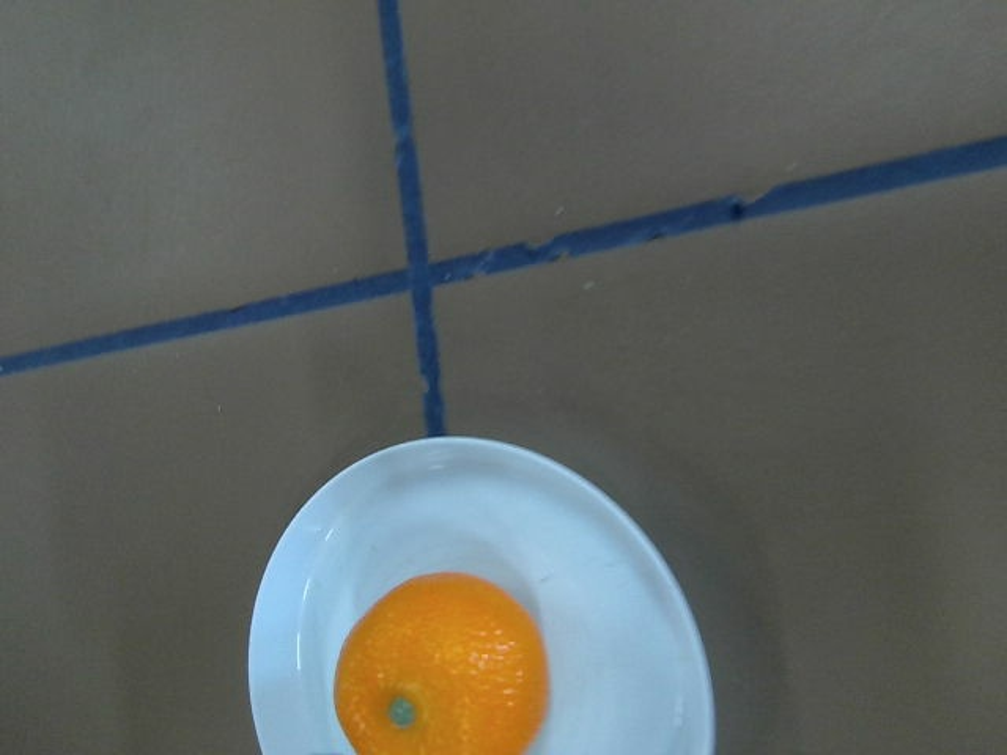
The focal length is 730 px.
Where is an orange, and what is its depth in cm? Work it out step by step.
Location: (442, 672)
Opposite edges: (337, 663), (546, 663)
Size in the image = 546 - 337 = 209 px
Real size ≈ 7.8 cm
Depth = focal length × real size / size in the image = 730 × 7.8 / 209 = 27.2 cm
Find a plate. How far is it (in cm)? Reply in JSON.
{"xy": [491, 510], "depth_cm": 28.9}
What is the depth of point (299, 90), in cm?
33.3
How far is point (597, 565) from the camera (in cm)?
27.3
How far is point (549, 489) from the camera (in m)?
0.273
